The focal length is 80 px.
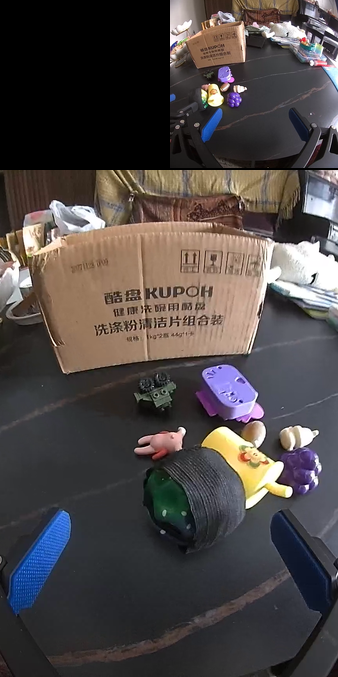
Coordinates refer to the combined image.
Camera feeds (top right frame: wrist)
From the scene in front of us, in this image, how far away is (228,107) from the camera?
0.641 ft

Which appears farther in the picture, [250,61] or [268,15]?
[268,15]

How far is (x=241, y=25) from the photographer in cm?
21.7

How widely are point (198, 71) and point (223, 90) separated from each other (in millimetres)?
205

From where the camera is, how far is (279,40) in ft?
1.365

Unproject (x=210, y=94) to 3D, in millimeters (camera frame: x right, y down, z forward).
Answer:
(-110, 26, 179)

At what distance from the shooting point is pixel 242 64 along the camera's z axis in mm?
308

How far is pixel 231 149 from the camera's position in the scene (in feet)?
0.418

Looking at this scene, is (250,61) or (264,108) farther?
(250,61)

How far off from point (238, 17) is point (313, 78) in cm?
160.4

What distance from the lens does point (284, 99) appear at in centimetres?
20.3

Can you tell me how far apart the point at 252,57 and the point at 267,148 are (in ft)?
1.107

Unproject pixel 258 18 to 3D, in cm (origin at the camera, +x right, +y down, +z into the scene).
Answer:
(7.5, -125.2, 115.1)

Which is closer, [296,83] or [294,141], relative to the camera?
[294,141]

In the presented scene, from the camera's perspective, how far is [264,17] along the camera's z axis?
1.140 m

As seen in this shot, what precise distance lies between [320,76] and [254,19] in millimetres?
1539

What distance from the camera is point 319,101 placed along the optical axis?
18.5cm
